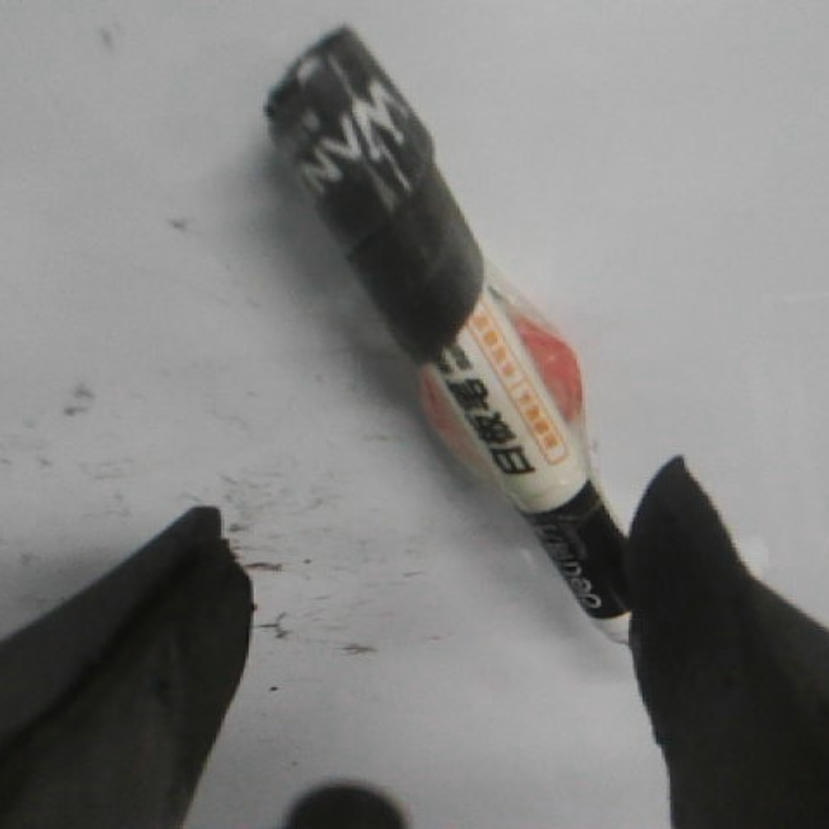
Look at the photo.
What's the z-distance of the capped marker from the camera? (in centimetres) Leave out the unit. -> 13.3
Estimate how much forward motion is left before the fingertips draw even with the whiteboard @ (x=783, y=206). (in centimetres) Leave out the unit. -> 5.7
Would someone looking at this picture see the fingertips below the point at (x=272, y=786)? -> no
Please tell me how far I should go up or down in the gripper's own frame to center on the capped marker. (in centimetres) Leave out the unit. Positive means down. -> -3.2
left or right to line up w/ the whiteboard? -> right
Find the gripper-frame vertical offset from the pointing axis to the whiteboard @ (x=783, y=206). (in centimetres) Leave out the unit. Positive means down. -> -4.7
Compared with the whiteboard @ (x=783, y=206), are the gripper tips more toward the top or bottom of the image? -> bottom
